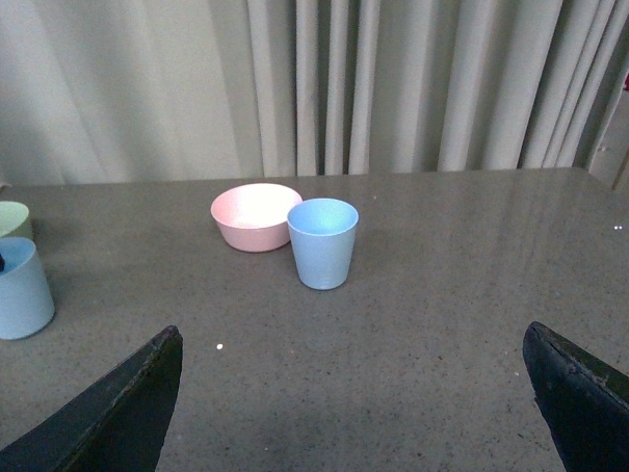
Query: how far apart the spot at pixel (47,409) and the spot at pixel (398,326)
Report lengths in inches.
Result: approx 12.7 inches
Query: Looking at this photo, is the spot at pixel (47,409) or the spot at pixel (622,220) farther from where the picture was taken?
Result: The spot at pixel (622,220) sits farther back.
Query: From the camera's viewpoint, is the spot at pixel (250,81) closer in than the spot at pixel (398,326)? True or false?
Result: False.
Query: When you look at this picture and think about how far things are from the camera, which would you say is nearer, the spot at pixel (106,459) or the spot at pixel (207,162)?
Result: The spot at pixel (106,459) is closer.
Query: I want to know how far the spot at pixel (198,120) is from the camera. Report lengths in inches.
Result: Roughly 26.4 inches.
